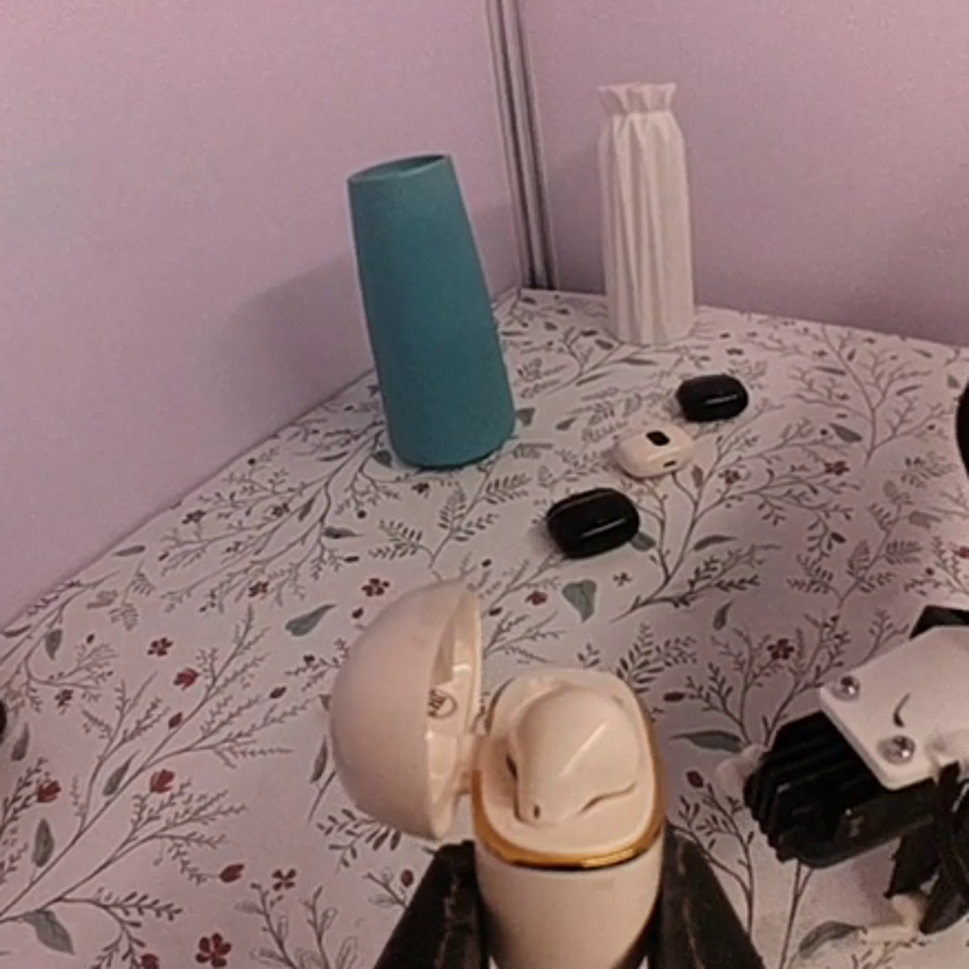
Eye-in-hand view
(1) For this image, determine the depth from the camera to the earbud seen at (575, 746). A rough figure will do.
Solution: 8 cm.
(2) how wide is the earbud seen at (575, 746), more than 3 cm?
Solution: No.
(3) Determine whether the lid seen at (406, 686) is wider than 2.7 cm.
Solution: No.
